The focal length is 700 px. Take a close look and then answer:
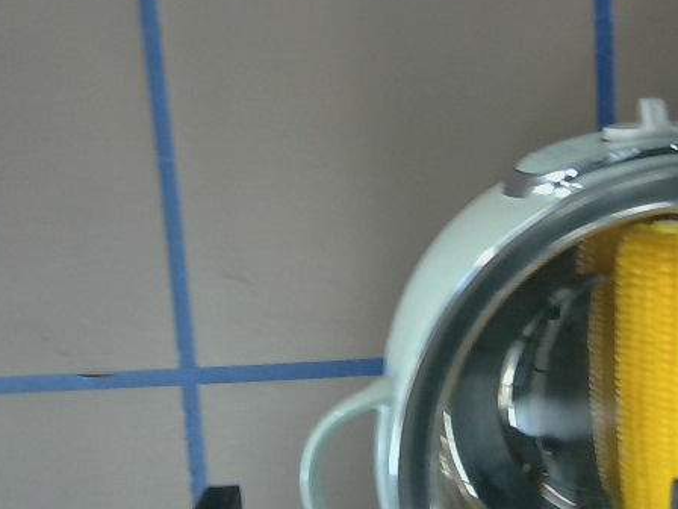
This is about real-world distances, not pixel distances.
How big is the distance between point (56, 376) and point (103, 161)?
12.7cm

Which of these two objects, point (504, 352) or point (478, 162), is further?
point (478, 162)

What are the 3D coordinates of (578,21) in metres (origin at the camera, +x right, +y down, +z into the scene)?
(0.128, -0.124, 0.363)

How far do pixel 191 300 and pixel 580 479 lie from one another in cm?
23.1

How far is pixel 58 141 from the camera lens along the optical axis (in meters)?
0.398

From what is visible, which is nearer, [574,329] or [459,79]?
[574,329]

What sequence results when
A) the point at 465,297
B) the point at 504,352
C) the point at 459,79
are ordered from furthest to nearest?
the point at 459,79, the point at 504,352, the point at 465,297

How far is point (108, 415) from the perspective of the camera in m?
0.417

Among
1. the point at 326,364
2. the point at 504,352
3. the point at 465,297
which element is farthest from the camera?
the point at 326,364

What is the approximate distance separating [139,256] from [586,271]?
0.241 m

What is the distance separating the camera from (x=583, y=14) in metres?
0.362

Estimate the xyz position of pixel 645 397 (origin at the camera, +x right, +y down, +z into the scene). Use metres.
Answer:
(0.133, 0.062, 0.296)

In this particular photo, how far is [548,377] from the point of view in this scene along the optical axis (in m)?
0.350

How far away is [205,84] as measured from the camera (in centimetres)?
38.6

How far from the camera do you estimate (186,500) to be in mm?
420

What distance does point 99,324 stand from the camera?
410mm

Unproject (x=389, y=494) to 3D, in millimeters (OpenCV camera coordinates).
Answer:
(19, 91, 266)

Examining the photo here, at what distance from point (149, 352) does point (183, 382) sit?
0.026 metres

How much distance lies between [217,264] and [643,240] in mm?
226

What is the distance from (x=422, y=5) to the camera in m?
0.369

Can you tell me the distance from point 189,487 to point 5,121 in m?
0.230

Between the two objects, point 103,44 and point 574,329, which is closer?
point 574,329

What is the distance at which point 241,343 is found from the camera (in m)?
0.404
